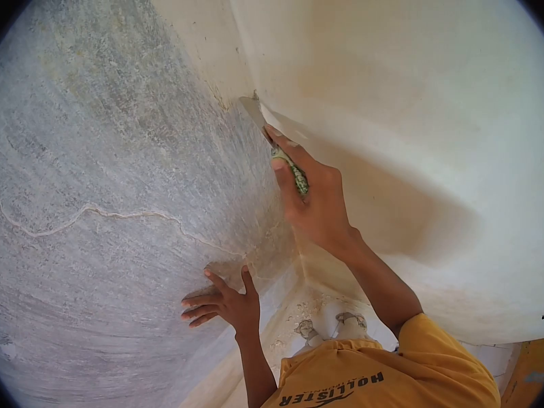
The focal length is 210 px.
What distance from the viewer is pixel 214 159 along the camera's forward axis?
0.817 feet

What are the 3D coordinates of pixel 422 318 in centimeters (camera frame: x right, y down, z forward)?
(24.7, 18.5, 23.6)

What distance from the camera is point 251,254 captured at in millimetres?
454

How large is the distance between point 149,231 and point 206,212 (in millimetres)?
90

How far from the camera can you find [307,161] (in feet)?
0.749

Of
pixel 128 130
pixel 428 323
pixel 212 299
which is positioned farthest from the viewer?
pixel 212 299

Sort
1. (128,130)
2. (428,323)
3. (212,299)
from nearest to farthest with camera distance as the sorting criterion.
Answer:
(128,130)
(428,323)
(212,299)

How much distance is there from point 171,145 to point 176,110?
35mm

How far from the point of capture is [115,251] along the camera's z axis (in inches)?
6.39

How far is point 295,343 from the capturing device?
4.173 ft

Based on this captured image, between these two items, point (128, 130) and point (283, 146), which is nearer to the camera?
point (128, 130)

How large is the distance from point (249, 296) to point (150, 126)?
1.145 feet

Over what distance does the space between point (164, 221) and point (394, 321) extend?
1.298 feet

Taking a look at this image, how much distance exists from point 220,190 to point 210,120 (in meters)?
0.102

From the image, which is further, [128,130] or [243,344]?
[243,344]

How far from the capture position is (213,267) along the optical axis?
338 millimetres

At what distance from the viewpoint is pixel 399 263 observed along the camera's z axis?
0.435 meters

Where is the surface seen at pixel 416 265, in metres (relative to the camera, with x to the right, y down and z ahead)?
(0.354, 0.146, 0.405)

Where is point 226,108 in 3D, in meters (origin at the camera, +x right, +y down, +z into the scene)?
(-0.055, -0.114, 0.228)

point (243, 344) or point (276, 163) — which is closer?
point (276, 163)

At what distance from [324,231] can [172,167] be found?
18.1 cm

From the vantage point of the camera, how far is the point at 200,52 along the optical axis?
15.9cm

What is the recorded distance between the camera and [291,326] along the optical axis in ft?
4.367
